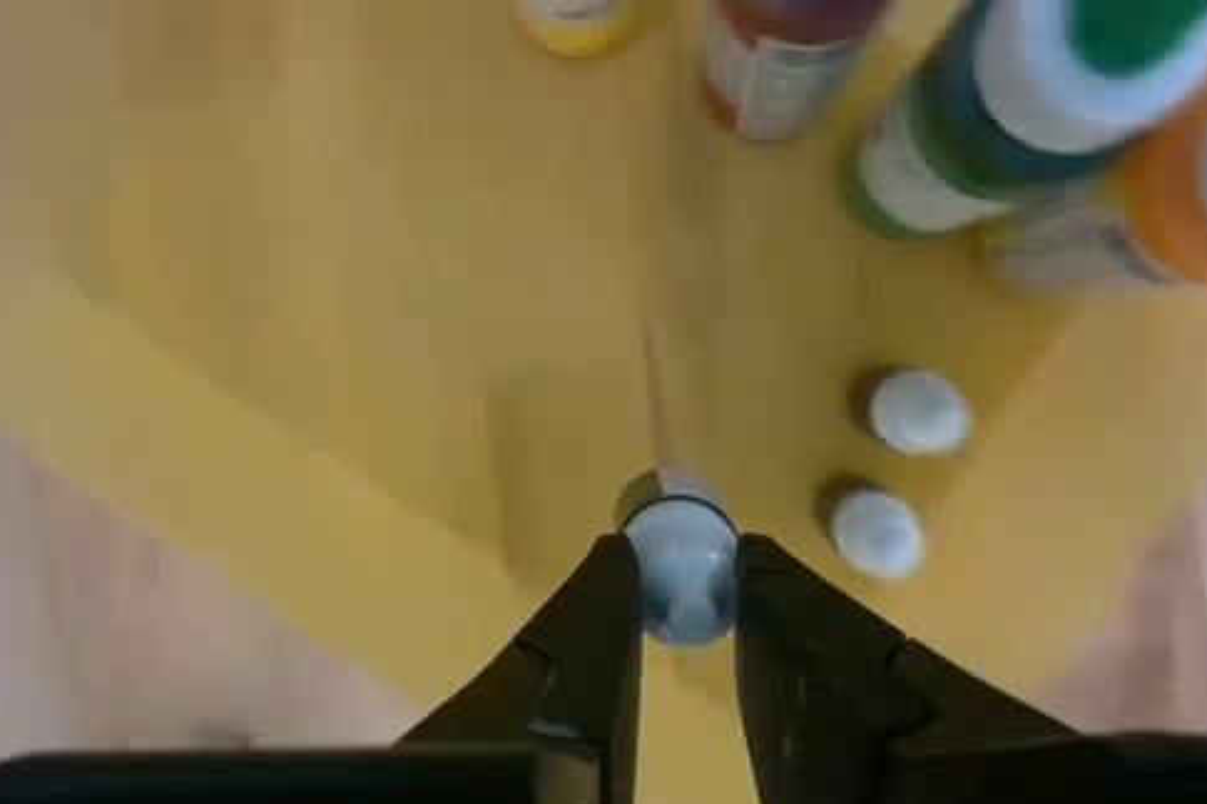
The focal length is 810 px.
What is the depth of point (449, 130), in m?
0.208
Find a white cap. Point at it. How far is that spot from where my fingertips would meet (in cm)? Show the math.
Where the fingertips would meet: pixel (700, 581), depth ≈ 10.9 cm
White cap: pixel (879, 536), depth ≈ 17.0 cm
Ahead = object depth − fingertip depth = 17.0 − 10.9 = 6.1 cm
Right of the fingertips ≈ 4.4 cm
Down from the fingertips ≈ 0.1 cm
Distance = √(ahead² + right² + down²) = √(6.1² + 4.4² + 0.1²) = 7.5 cm
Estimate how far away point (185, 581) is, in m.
0.228
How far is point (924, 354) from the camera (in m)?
0.207
